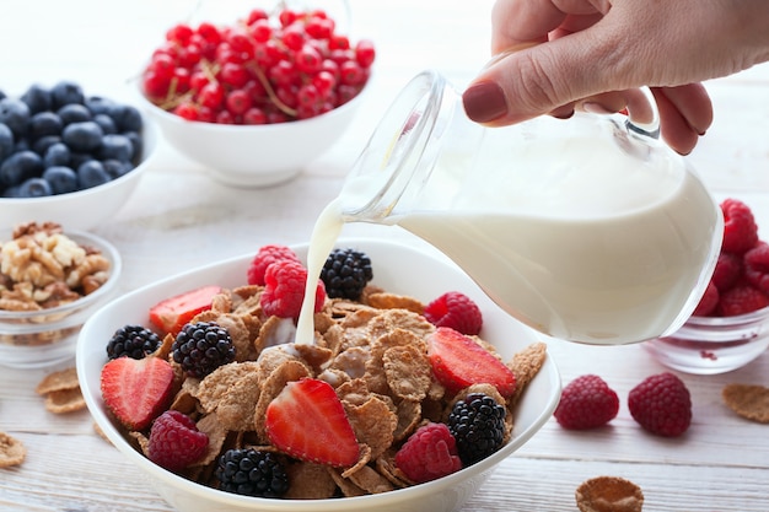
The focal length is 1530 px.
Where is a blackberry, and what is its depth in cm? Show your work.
Location: (252, 473)
Edges: (216, 467), (288, 480)
Apparent size = √((288 - 216)² + (480 - 467)²) = 73 px
Physical size ≈ 2.4 cm
Depth = focal length × physical size / apparent size = 1530 × 2.4 / 73 = 50.3 cm
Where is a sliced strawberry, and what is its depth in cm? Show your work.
Location: (312, 424)
Edges: (279, 394), (355, 462)
Apparent size = √((355 - 279)² + (462 - 394)²) = 102 px
Physical size ≈ 3.4 cm
Depth = focal length × physical size / apparent size = 1530 × 3.4 / 102 = 51.0 cm
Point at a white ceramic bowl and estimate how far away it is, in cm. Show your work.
Location: (254, 143)
Edges: (171, 145), (343, 133)
Apparent size = √((343 - 171)² + (145 - 133)²) = 172 px
Physical size ≈ 8.4 cm
Depth = focal length × physical size / apparent size = 1530 × 8.4 / 172 = 74.7 cm
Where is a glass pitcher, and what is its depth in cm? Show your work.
Location: (544, 211)
Edges: (367, 145), (710, 274)
Apparent size = √((710 - 367)² + (274 - 145)²) = 366 px
Physical size ≈ 11.7 cm
Depth = focal length × physical size / apparent size = 1530 × 11.7 / 366 = 48.9 cm
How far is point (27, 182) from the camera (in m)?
0.714
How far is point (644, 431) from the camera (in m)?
0.601
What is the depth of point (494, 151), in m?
0.493
